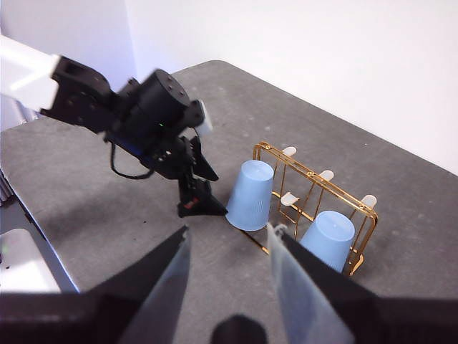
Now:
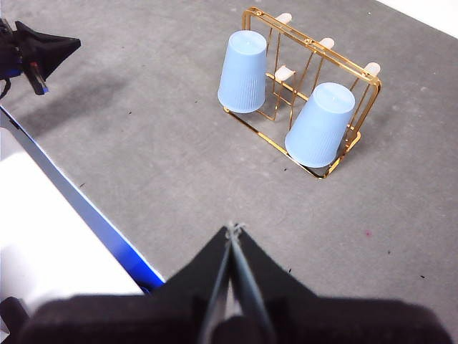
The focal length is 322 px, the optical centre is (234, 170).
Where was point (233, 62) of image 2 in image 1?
[244, 186]
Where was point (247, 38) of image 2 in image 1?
[257, 166]
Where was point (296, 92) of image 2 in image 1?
[301, 211]
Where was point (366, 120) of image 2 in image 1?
[367, 244]
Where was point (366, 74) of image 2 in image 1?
[363, 207]
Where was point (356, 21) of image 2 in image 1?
[354, 150]
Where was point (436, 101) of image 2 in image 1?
[434, 228]
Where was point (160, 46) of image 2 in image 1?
hidden
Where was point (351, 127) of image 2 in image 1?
[354, 250]
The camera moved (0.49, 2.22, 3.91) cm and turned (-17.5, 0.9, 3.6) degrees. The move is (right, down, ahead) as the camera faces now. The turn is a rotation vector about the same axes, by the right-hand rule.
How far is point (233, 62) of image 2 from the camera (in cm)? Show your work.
Same point in image 1: (244, 186)
Lens distortion: small
Without the rotation = (244, 186) rotated by (17.5, -0.9, -3.6) degrees = (237, 85)
Disparity in y = 85 - 62 = 23 px
Pixels from centre = 85 - 170 = -85 px
Depth = (focal length × move down - pixels from centre × move ahead) / disparity = (322 × 2.22 - (-85) × 3.91) / 23 = (714.84 - (-332.35)) / 23 = 1047.19 / 23 = 45.5 cm
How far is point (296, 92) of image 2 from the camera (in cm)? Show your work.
Same point in image 1: (301, 211)
Lens distortion: small
Without the rotation = (301, 211) rotated by (17.5, -0.9, -3.6) degrees = (296, 108)
Disparity in y = 108 - 92 = 16 px
Pixels from centre = 108 - 170 = -62 px
Depth = (focal length × move down - pixels from centre × move ahead) / disparity = (322 × 2.22 - (-62) × 3.91) / 16 = (714.84 - (-242.42)) / 16 = 957.26 / 16 = 59.8 cm
